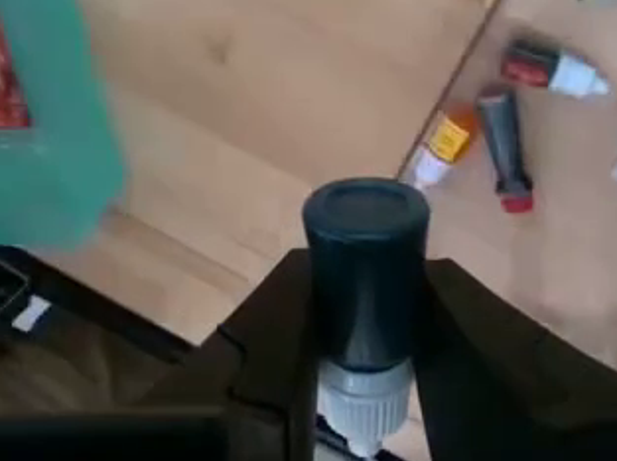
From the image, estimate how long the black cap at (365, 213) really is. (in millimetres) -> 29 millimetres
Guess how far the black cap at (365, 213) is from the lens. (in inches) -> 3.6 inches
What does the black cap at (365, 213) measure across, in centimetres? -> 1.6 centimetres
